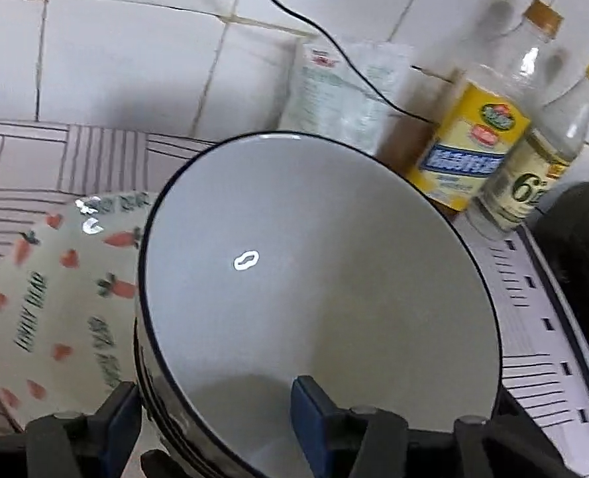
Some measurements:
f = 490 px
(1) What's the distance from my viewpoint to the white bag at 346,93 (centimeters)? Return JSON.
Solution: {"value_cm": 42.0}
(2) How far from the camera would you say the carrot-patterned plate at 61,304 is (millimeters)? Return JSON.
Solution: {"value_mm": 274}
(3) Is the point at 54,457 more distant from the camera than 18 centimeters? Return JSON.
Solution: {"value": false}
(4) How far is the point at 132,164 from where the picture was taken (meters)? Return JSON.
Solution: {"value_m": 0.407}
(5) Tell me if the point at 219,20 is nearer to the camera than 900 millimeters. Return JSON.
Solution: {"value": true}
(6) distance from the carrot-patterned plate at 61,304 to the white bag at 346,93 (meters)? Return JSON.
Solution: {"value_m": 0.291}
